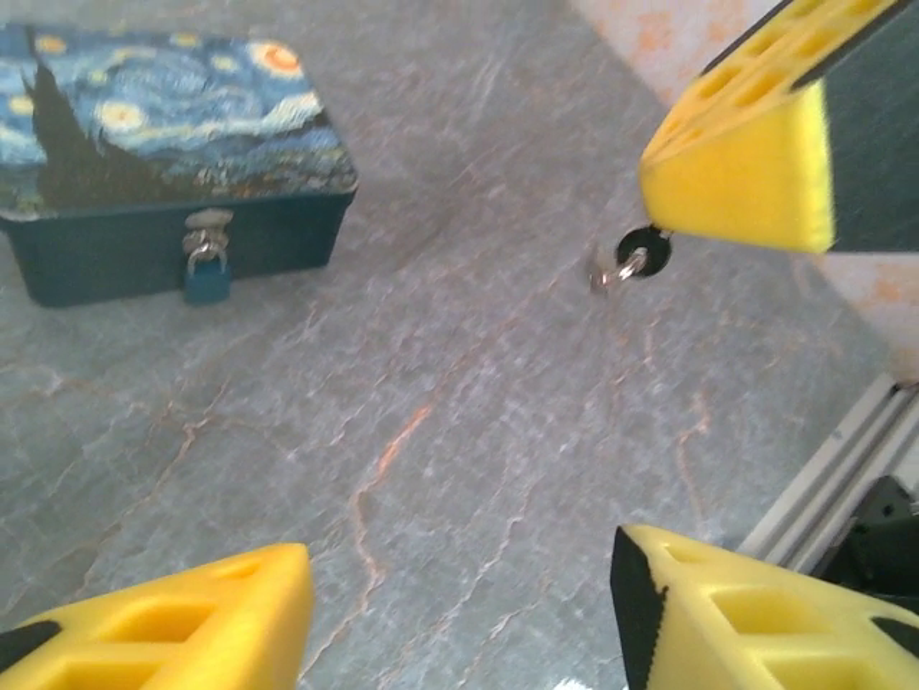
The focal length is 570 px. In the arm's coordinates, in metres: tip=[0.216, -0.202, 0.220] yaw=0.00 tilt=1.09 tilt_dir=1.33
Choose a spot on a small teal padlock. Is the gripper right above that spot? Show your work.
Small teal padlock: at (208, 273)
Going straight down, the gripper lands at: (274, 659)
Error right in the image ≈ -0.071 m
Error up in the image ≈ 0.184 m
Image right, in the arm's axes = (cos(yaw), sin(yaw)) = (cos(0.00), sin(0.00)) = (1.000, 0.000)
Image up, in the arm's axes = (-sin(yaw), cos(yaw)) = (0.000, 1.000)
Move = error right × image right + error up × image up = -0.071 × (1.000, 0.000) + 0.184 × (0.000, 1.000) = (-0.071, 0.184) m
New position = tip + move = (0.216, -0.202) + (-0.071, 0.184) = (0.145, -0.018) m
Distance to move = √((-0.071)² + 0.184²) = 0.197 m
Lined up (within 0.02 m)? 0.197 ≥ 0.02, so no
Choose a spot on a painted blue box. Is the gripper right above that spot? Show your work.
Painted blue box: at (135, 132)
Going straight down, the gripper lands at: (274, 659)
Error right in the image ≈ -0.117 m
Error up in the image ≈ 0.221 m
Image right, in the arm's axes = (cos(yaw), sin(yaw)) = (cos(0.00), sin(0.00)) = (1.000, 0.000)
Image up, in the arm's axes = (-sin(yaw), cos(yaw)) = (0.000, 1.000)
Move = error right × image right + error up × image up = -0.117 × (1.000, 0.000) + 0.221 × (0.000, 1.000) = (-0.117, 0.221) m
New position = tip + move = (0.216, -0.202) + (-0.117, 0.221) = (0.099, 0.019) m
Distance to move = √((-0.117)² + 0.221²) = 0.250 m
Lined up (within 0.02 m)? 0.250 ≥ 0.02, so no
